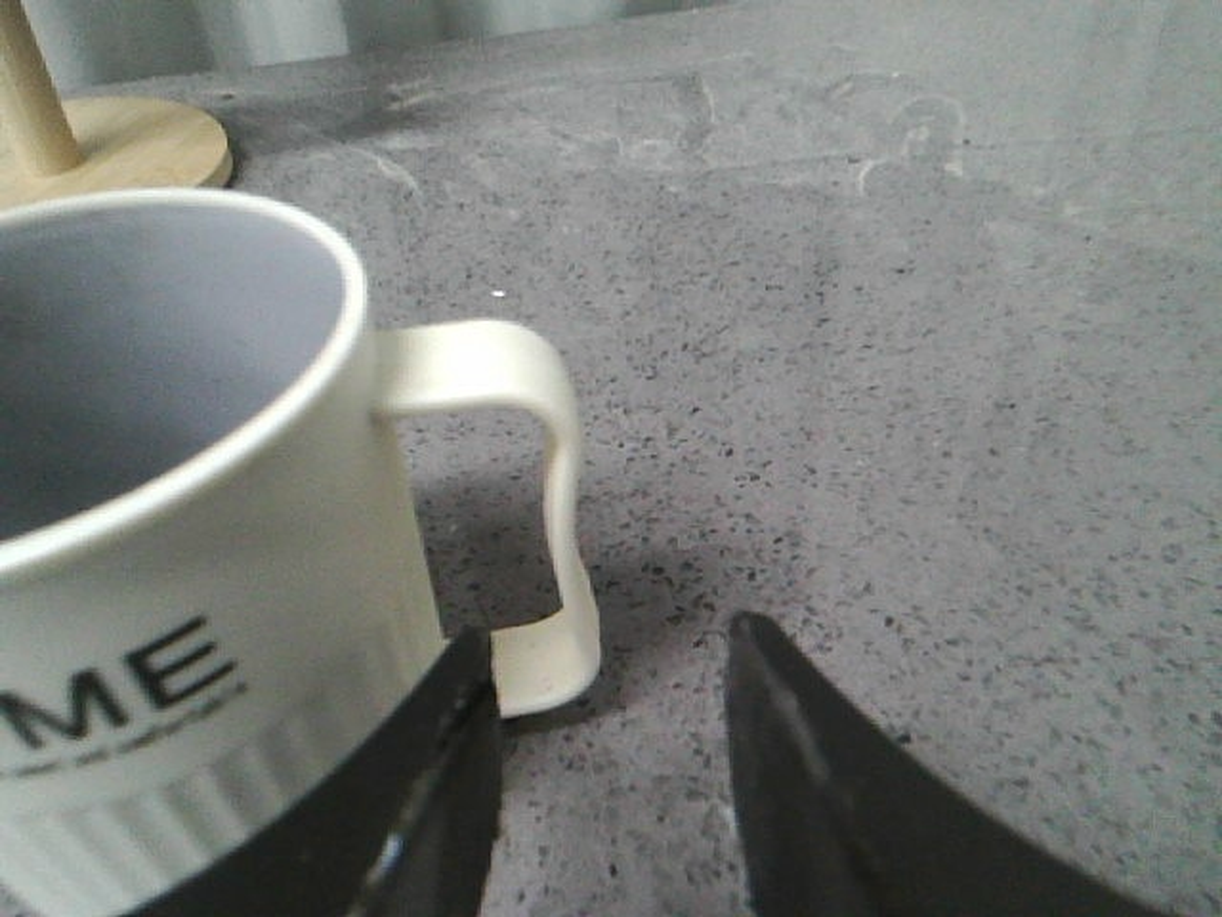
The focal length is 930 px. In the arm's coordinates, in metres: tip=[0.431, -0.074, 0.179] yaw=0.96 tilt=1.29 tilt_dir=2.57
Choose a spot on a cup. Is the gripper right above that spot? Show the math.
Cup: pixel (218, 610)
Spot straight below the gripper: (671, 889)
Gap right in the picture: about -0.038 m
Gap up in the picture: about -0.007 m (measured in the arm's xy plane; from this camera angle, the point appears above the landing spot)
Picture right, in the arm's axes = (cos(yaw), sin(yaw)) = (cos(0.96), sin(0.96)) = (0.574, 0.819)
Picture up, in the arm's axes = (-sin(yaw), cos(yaw)) = (-0.819, 0.574)
Move = gap right * picture right + gap up * picture up = -0.038 * (0.574, 0.819) + (-0.007) * (-0.819, 0.574) = (-0.016, -0.035) m
Goal = tip + move = (0.431, -0.074) + (-0.016, -0.035) = (0.415, -0.109) m
Distance to move = sqrt((-0.016)^2 + (-0.035)^2) = 0.038 m
Lined up (within 0.02 m)? 0.038 >= 0.02, so no
